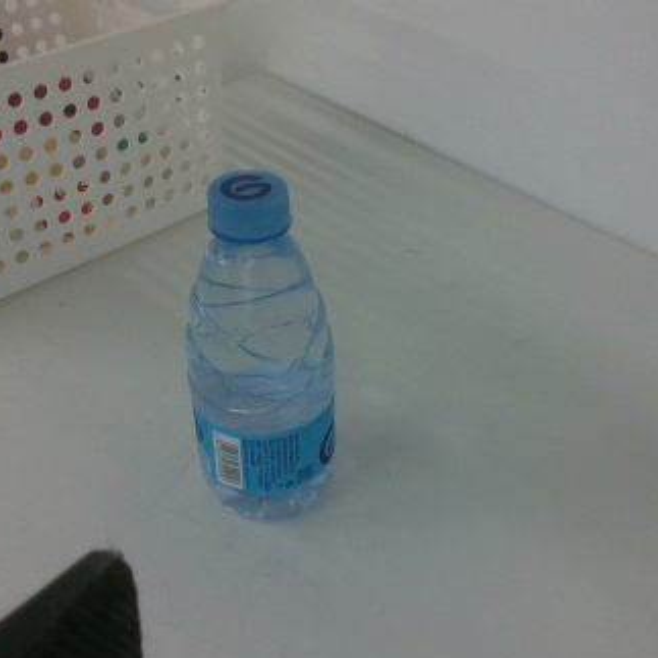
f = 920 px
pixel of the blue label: (261, 449)
